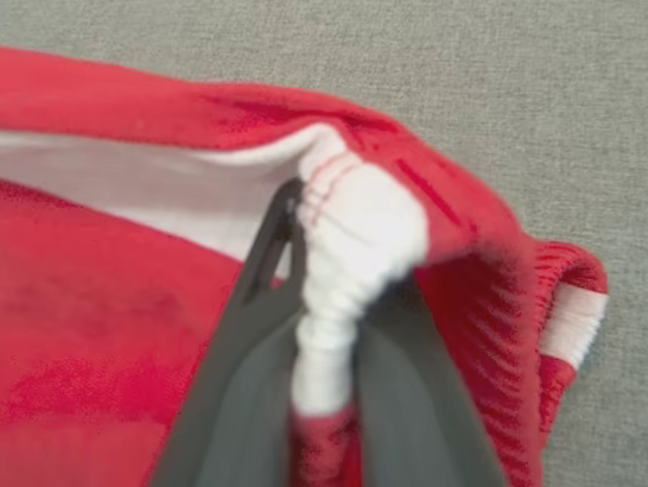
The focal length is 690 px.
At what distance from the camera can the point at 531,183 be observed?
0.736 feet

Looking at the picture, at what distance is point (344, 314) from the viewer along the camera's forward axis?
0.08m

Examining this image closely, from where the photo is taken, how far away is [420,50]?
259 mm

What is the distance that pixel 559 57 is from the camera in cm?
24.5

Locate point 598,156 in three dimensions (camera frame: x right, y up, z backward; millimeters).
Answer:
(89, 28, -225)

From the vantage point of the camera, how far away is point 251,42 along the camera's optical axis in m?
0.28

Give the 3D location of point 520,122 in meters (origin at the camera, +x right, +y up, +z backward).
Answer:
(0.068, 0.042, -0.236)

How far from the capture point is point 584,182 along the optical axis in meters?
0.22

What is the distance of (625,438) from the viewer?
190 millimetres

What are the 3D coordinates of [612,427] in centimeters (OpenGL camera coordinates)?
(7.6, -4.8, -19.2)

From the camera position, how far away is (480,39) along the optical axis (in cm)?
25.6

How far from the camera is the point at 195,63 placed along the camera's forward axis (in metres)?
0.28
